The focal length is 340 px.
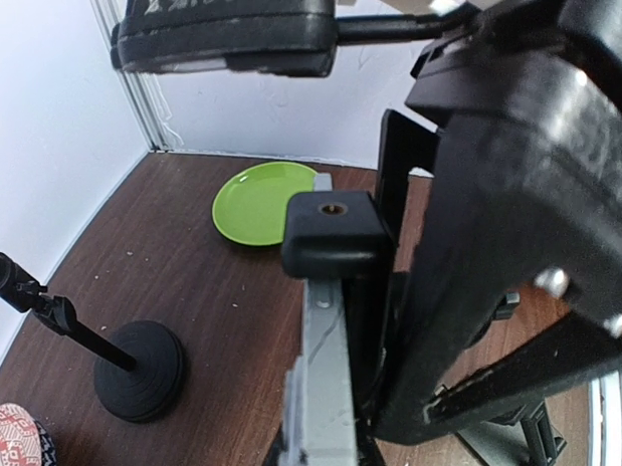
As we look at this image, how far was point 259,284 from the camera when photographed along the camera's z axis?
36.6 centimetres

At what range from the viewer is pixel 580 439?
0.20 m

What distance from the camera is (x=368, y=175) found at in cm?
46.9

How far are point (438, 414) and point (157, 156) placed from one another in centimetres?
62.2

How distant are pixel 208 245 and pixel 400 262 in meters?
0.23

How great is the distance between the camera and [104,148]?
0.51 meters

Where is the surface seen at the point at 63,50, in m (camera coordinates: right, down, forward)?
(-0.390, -0.289, 0.383)

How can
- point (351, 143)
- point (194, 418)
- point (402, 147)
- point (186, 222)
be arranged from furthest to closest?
point (351, 143), point (186, 222), point (194, 418), point (402, 147)

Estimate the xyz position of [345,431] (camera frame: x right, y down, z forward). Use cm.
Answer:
(0.4, 2.6, 3.9)

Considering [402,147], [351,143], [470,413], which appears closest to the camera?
[470,413]

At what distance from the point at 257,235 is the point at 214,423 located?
0.718 ft

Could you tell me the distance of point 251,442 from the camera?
255 millimetres

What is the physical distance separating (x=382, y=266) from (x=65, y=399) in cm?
41.0

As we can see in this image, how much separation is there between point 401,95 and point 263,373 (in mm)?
398

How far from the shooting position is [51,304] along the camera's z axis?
0.19 m

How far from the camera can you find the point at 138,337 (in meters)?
0.31

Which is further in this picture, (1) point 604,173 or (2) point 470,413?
(2) point 470,413

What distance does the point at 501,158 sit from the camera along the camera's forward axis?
0.03 meters

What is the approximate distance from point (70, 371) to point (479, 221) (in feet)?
1.45

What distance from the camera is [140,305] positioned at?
1.190 ft

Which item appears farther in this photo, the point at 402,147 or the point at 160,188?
the point at 160,188

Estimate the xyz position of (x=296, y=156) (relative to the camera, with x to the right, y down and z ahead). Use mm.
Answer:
(-25, -136, 590)
